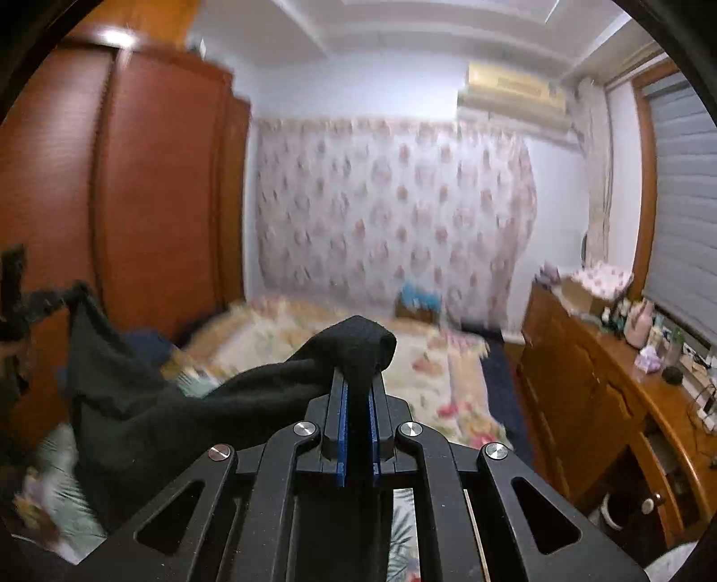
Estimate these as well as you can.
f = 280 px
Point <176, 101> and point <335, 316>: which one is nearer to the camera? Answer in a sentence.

Point <176, 101> is the nearer one.

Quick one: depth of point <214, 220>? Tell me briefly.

129 centimeters or so.

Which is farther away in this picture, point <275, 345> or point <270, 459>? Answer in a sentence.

That would be point <275, 345>.

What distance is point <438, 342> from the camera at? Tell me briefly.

Around 139 centimeters.

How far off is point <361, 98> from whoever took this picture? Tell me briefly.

173 centimeters or so.

